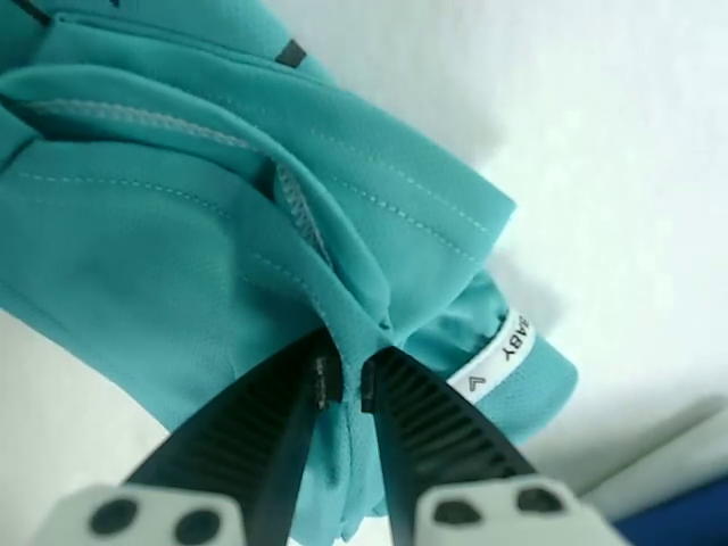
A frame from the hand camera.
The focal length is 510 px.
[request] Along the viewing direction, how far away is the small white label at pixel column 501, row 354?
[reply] 13.4 centimetres
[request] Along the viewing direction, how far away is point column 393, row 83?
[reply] 12.4 centimetres
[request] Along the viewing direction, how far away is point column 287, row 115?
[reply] 11.8 centimetres
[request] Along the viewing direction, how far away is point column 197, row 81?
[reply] 11.7 centimetres
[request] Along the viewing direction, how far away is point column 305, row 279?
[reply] 12.6 centimetres
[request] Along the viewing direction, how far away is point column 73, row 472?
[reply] 18.9 centimetres
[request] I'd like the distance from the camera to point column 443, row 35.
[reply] 11.9 centimetres
